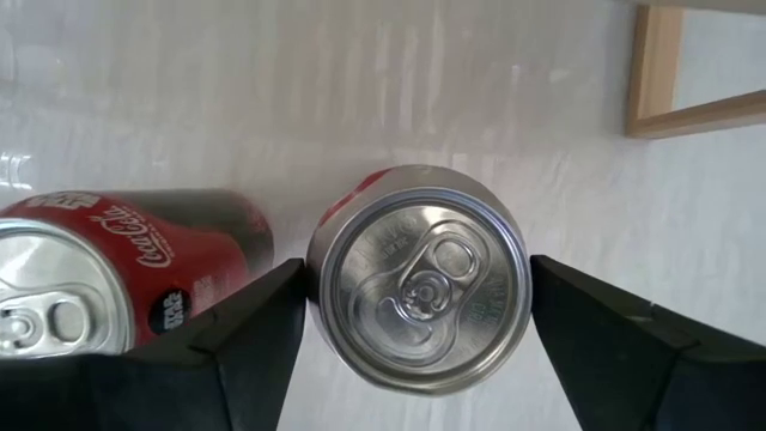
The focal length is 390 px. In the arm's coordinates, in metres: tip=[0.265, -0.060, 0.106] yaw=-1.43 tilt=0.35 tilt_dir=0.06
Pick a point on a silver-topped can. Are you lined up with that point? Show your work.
Silver-topped can: pixel (419, 281)
Where the gripper would land: (417, 279)
Error right in the picture ≈ -0.002 m
Error up in the picture ≈ 0.002 m
Picture right, in the arm's axes = (cos(yaw), sin(yaw)) = (cos(-1.43), sin(-1.43)) = (0.140, -0.990)
Picture up, in the arm's axes = (-sin(yaw), cos(yaw)) = (0.990, 0.140)
Move = error right × picture right + error up × picture up = -0.002 × (0.140, -0.990) + 0.002 × (0.990, 0.140) = (0.002, 0.002) m
New position = tip + move = (0.265, -0.060) + (0.002, 0.002) = (0.267, -0.058) m
Distance to move = √(0.002² + 0.002²) = 0.003 m
Lined up (within 0.02 m)? 0.003 < 0.02, so yes
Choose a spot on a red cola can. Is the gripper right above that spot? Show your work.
Red cola can: pixel (114, 269)
Where the gripper would land: (417, 279)
Error right in the picture ≈ -0.074 m
Error up in the picture ≈ 0.004 m
Picture right, in the arm's axes = (cos(yaw), sin(yaw)) = (cos(-1.43), sin(-1.43)) = (0.140, -0.990)
Picture up, in the arm's axes = (-sin(yaw), cos(yaw)) = (0.990, 0.140)
Move = error right × picture right + error up × picture up = -0.074 × (0.140, -0.990) + 0.004 × (0.990, 0.140) = (-0.006, 0.074) m
New position = tip + move = (0.265, -0.060) + (-0.006, 0.074) = (0.259, 0.014) m
Distance to move = √((-0.006)² + 0.074²) = 0.074 m
Lined up (within 0.02 m)? 0.074 ≥ 0.02, so no
